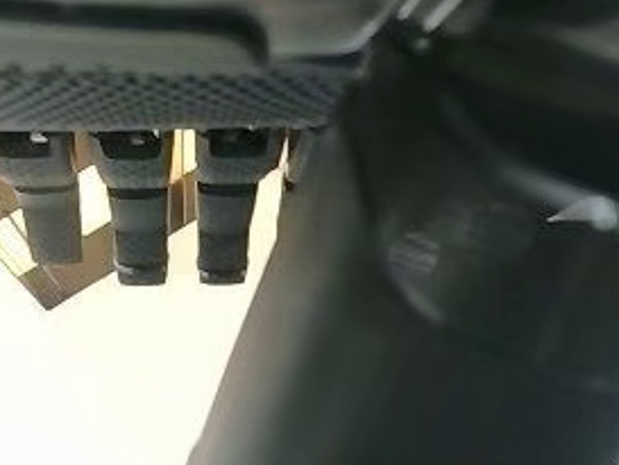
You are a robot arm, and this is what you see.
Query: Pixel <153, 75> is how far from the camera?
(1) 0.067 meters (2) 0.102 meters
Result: 1
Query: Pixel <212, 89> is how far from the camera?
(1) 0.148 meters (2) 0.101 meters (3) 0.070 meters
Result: 3
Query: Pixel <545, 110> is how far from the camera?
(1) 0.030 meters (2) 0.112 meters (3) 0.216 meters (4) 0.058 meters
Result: 4
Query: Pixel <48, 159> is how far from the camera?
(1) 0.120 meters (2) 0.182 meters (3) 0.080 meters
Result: 1
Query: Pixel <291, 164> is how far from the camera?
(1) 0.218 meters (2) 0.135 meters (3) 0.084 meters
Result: 2
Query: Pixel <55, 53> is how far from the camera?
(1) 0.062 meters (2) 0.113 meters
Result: 1
